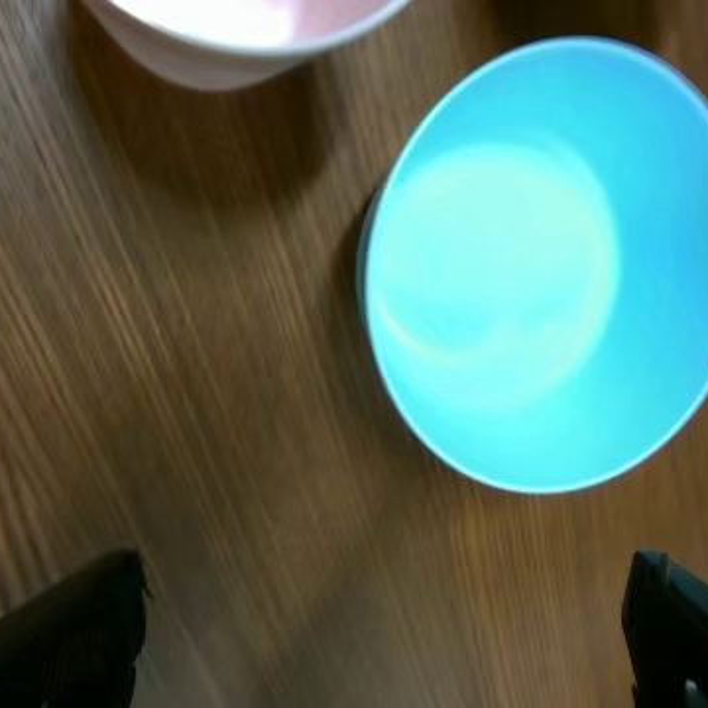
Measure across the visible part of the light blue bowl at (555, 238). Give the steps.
True size ≈ 12.2 cm
Edge pixels: (456, 469), (660, 61)
Size in pixels = √((660 − 456)² + (469 − 61)²) = 456 px
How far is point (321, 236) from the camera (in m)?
0.194
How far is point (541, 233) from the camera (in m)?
0.219
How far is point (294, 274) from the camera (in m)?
0.194
